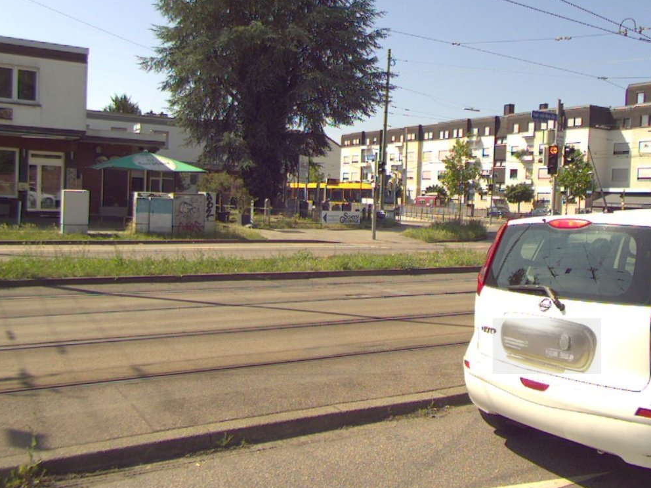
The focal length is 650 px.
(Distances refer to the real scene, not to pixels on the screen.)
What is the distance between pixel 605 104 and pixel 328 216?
55688 millimetres

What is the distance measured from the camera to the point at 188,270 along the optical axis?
36.4 feet

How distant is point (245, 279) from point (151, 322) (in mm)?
3839

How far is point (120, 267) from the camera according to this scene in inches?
422

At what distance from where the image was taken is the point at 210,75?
1413 inches

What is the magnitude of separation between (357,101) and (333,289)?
29.9 m

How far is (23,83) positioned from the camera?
29.0 m

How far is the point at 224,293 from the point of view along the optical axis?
959 centimetres

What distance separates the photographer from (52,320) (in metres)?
7.13

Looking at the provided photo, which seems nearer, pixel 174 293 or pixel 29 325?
pixel 29 325

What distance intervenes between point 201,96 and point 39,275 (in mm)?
32620

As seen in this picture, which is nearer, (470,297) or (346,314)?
(470,297)

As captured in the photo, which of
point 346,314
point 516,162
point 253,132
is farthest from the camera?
point 516,162

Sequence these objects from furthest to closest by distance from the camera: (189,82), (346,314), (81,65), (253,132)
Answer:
(189,82) > (253,132) > (81,65) > (346,314)

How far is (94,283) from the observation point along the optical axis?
9.88m

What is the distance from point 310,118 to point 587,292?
32.9m

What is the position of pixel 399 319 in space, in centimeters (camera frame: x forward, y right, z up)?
(818, 92, -91)

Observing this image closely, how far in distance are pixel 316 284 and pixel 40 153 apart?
84.8 feet

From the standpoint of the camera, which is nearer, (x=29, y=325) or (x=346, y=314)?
(x=29, y=325)

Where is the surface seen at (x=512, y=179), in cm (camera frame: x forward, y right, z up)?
(7724, 2217, 744)

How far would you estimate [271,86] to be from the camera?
37395 mm

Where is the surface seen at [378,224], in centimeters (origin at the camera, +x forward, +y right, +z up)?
(3216, 264, 94)

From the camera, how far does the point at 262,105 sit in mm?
37214
